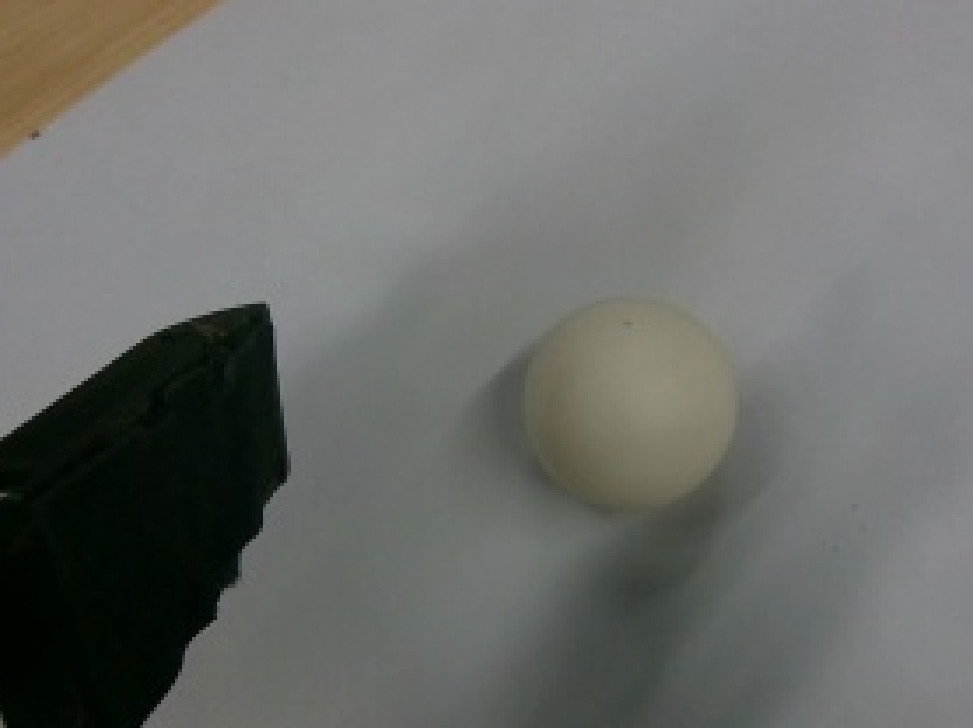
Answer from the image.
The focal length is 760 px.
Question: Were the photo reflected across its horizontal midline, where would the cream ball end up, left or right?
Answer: right

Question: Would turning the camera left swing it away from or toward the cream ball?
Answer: away from

